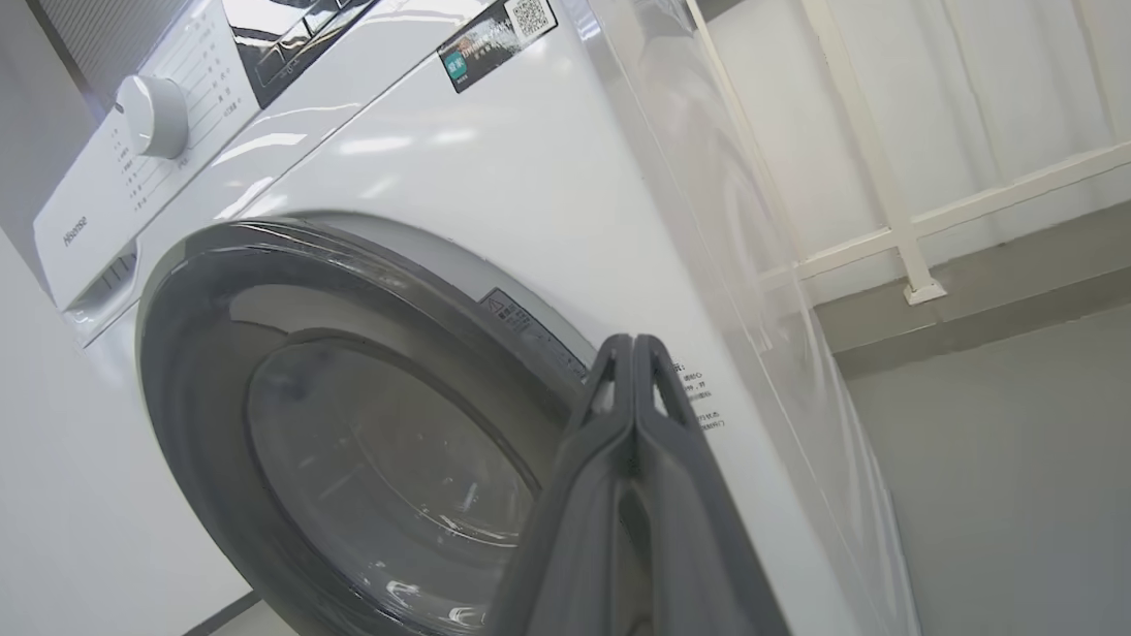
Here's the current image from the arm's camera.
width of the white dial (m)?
0.040 meters
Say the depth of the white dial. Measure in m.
0.304 meters
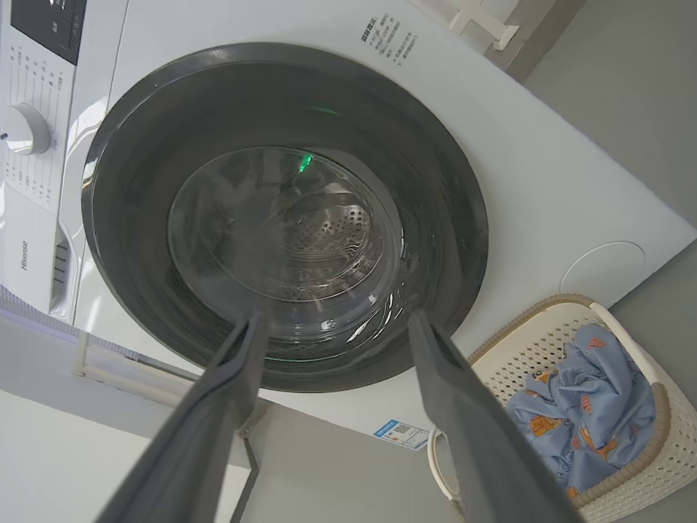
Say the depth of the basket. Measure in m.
0.492 meters
